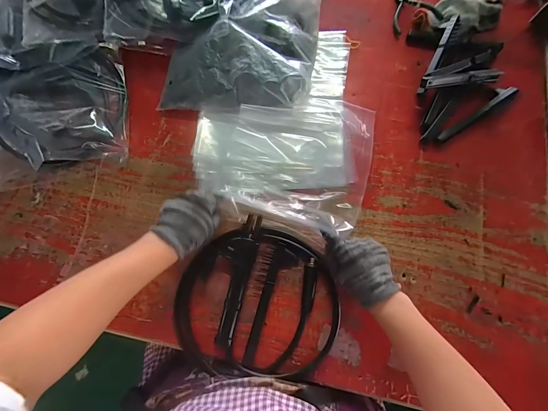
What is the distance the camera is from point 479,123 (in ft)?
1.68

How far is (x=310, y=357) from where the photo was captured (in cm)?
41.6

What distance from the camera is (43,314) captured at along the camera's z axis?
0.27 metres

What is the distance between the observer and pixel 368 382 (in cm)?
40.9

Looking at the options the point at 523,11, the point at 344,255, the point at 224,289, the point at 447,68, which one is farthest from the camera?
the point at 523,11

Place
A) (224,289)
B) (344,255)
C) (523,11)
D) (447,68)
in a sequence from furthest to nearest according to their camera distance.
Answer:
(523,11)
(447,68)
(224,289)
(344,255)

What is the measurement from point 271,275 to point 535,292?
1.363 feet

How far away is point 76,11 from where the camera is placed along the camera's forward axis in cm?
56.4

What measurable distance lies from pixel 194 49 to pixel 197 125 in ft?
0.49

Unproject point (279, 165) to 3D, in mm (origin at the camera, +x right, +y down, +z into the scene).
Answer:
(9, -72, 505)

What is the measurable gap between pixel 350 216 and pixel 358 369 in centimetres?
23.1

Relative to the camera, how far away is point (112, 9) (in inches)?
20.80

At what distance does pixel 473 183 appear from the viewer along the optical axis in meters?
0.49

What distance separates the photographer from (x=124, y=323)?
17.02 inches

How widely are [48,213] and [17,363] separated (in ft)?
1.02

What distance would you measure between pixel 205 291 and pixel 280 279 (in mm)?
119

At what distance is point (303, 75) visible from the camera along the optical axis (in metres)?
0.48

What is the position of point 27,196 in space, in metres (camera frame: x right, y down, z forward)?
(-0.437, -0.016, 0.498)

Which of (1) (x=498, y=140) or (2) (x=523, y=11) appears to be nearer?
(1) (x=498, y=140)

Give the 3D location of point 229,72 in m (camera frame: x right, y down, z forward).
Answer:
(-0.079, -0.238, 0.503)

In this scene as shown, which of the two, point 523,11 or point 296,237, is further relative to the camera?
point 523,11

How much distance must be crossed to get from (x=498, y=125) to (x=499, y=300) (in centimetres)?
30.9

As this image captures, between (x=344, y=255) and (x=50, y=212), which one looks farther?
(x=50, y=212)
